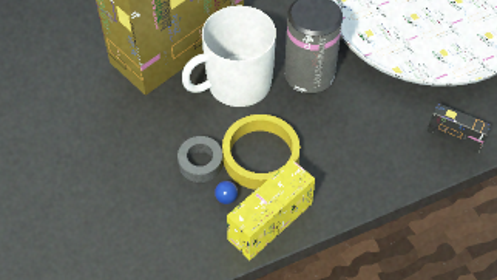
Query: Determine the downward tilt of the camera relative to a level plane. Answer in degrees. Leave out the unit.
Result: 57
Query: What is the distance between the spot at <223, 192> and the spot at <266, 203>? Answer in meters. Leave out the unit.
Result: 0.069
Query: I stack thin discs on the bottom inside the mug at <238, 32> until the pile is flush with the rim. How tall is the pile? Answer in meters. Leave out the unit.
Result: 0.094
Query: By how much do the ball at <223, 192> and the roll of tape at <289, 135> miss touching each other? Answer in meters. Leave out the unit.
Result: 0.011
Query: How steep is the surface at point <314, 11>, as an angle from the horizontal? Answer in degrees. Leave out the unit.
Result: 0
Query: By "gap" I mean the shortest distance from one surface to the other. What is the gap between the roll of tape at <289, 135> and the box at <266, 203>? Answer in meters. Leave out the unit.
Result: 0.006
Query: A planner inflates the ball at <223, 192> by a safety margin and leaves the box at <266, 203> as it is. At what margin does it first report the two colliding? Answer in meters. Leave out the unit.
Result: 0.026
